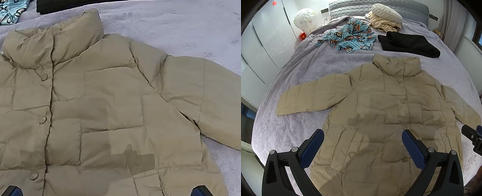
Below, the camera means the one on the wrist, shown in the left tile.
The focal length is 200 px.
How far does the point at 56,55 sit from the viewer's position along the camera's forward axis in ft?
1.282

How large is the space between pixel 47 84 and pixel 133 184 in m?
0.251

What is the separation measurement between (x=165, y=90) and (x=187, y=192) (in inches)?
6.57

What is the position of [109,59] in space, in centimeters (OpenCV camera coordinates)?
(-2.1, -7.5, 38.0)

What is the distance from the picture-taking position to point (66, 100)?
14.00 inches

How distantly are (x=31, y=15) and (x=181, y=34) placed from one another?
447 mm

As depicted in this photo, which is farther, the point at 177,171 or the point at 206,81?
the point at 206,81

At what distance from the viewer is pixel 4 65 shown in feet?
1.279

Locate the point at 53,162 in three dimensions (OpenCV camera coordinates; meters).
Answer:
(-0.104, 0.098, 0.284)

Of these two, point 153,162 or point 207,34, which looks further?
point 207,34

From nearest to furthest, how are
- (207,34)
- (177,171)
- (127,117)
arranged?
(177,171) < (127,117) < (207,34)

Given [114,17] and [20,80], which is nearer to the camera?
[20,80]

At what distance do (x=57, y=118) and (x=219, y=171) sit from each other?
0.279 meters

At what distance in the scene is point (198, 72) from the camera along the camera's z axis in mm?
353

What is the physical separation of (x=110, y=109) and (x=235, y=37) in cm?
41.2

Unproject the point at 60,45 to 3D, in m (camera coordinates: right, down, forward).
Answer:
(-0.121, -0.111, 0.391)

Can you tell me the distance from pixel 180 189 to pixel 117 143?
114 millimetres

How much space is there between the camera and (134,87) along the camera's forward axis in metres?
0.345

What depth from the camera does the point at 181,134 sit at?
288 mm

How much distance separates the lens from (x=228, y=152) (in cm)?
29.1

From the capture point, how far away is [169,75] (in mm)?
344

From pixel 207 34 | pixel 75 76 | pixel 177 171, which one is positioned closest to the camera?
pixel 177 171

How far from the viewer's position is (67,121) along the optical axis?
32.7cm
